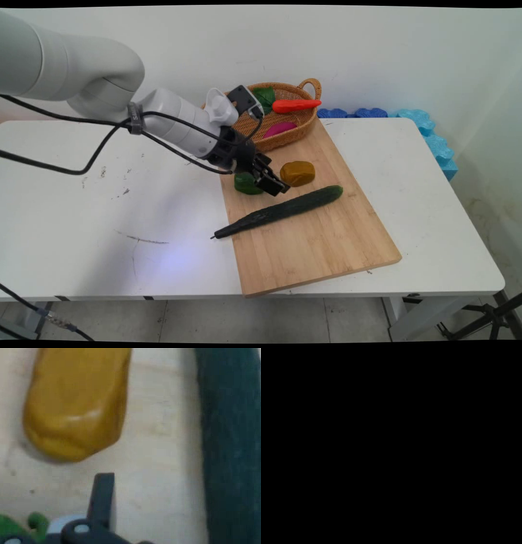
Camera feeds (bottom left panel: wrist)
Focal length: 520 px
Relative to the camera, the yellow-brown potato located at 78,388 sits at a depth of 28.4 centimetres.
Comparing the surface at 156,396 and the long dark green cucumber located at 234,418, the smaller distance from the camera belongs to the long dark green cucumber located at 234,418.
The surface at 226,461 is at a depth of 29.0 centimetres.
The estimated distance from the yellow-brown potato located at 78,388 to the long dark green cucumber located at 234,418 is 8.9 centimetres.
The range from the camera to the surface at 142,510 is 31.1 centimetres.
